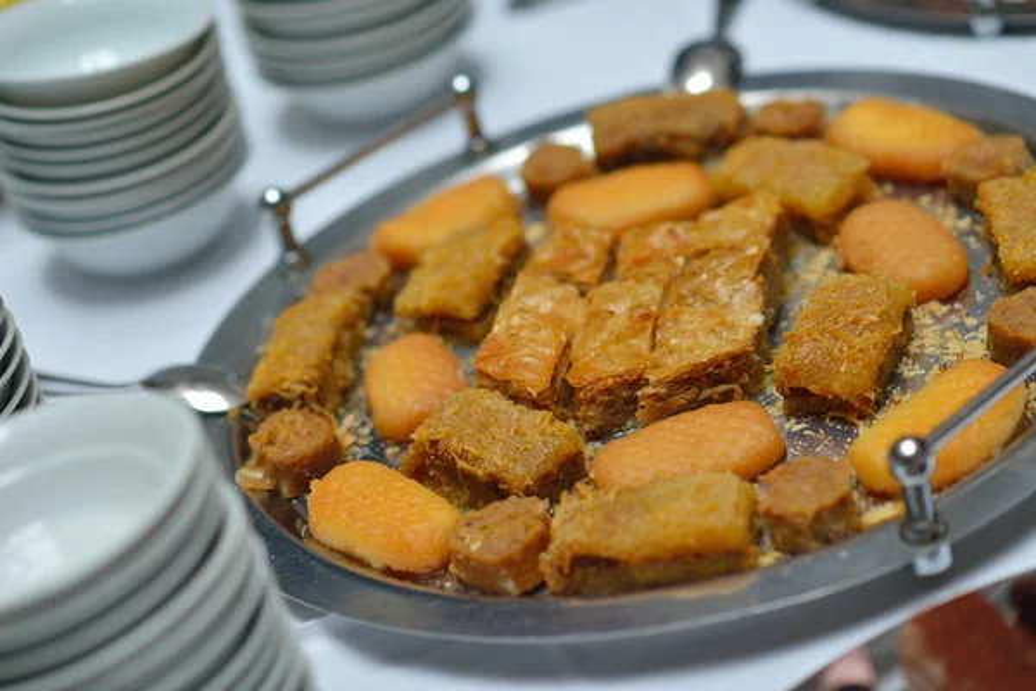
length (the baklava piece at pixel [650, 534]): 7.5 centimeters
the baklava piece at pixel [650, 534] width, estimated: 3.5 centimeters
